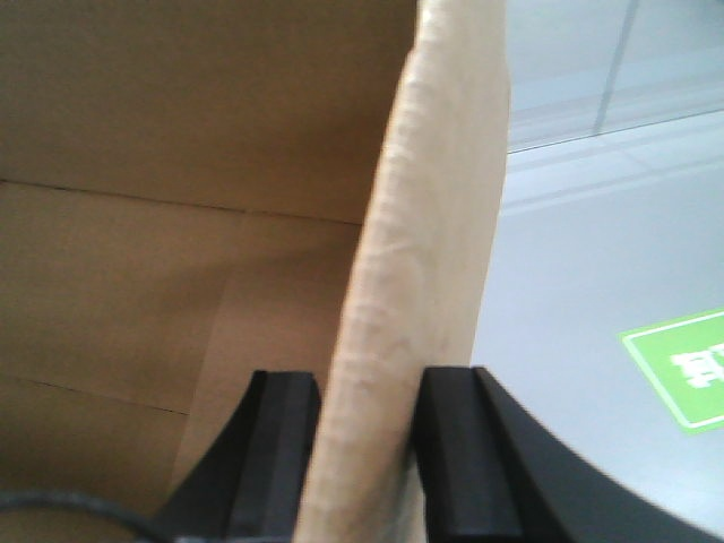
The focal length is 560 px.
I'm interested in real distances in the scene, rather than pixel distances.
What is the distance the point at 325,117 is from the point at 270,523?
0.612ft

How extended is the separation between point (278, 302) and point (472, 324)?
16.5 centimetres

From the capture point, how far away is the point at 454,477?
0.274ft

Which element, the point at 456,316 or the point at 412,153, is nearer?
the point at 412,153

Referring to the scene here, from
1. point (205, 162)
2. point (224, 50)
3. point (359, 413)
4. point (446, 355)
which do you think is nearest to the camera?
point (359, 413)

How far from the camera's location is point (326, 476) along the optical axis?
0.265 feet

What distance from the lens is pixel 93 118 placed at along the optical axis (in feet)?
0.947

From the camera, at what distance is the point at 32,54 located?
0.241 metres

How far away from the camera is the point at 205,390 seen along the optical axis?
13.61 inches

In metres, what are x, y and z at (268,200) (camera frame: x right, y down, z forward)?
(-0.056, -0.032, 0.342)

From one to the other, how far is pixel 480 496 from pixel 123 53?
0.216 m

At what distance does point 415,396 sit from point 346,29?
5.05 inches

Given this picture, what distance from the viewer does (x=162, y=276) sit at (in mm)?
367

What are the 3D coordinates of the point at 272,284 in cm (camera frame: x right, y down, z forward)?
(-5.7, 2.0, 35.9)

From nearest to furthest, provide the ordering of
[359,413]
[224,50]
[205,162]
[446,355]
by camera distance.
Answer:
1. [359,413]
2. [446,355]
3. [224,50]
4. [205,162]

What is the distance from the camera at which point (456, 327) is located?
0.520 feet

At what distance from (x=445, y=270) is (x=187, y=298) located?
10.67 inches

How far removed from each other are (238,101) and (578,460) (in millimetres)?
199

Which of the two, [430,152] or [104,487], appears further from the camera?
[104,487]

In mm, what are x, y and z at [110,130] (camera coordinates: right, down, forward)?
(-133, -65, 300)

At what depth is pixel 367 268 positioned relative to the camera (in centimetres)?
9.4

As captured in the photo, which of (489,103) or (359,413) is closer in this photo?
(359,413)

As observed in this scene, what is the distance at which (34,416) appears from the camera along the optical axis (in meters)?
0.353
